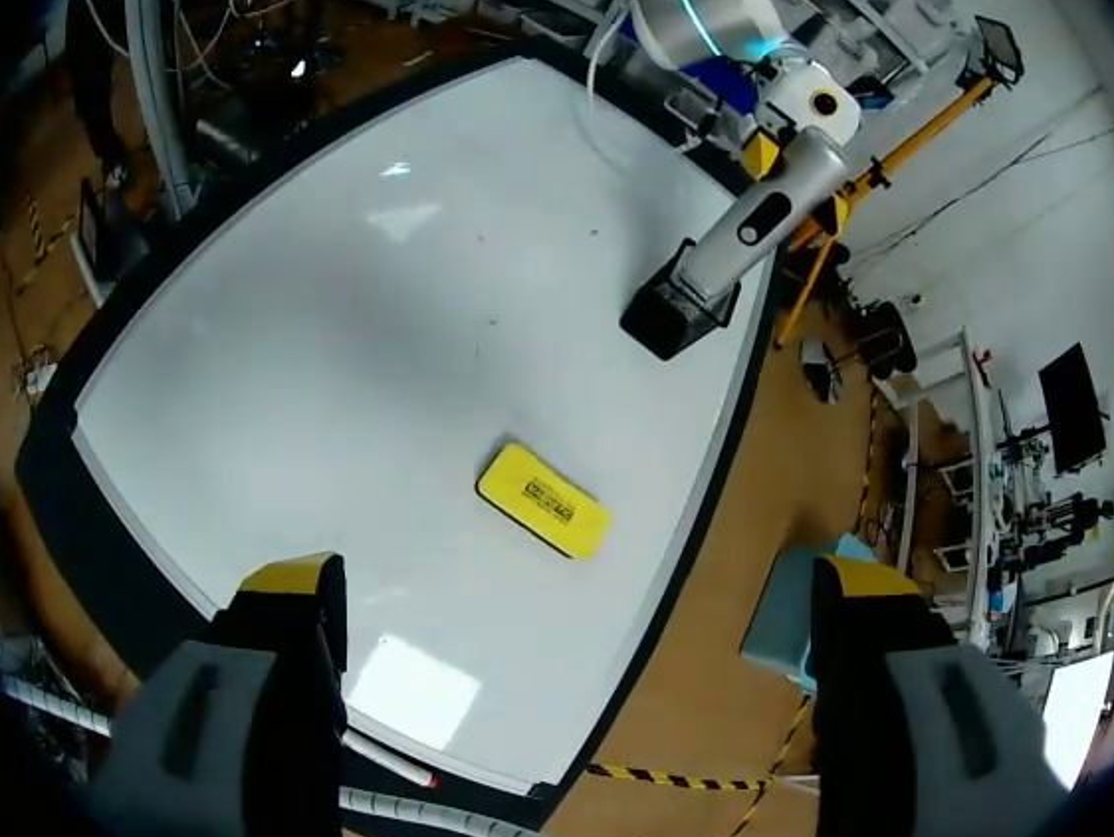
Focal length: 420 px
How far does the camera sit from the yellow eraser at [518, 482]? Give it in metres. 0.324 m
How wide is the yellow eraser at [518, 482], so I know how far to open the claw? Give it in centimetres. 5.1 cm
